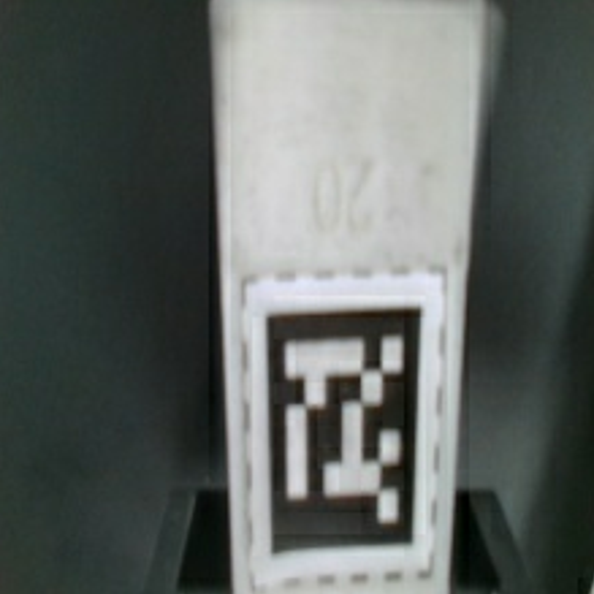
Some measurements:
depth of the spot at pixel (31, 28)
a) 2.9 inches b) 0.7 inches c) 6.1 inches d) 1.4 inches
a
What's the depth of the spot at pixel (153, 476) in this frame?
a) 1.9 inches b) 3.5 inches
b
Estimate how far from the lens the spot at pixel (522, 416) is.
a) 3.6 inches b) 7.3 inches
a
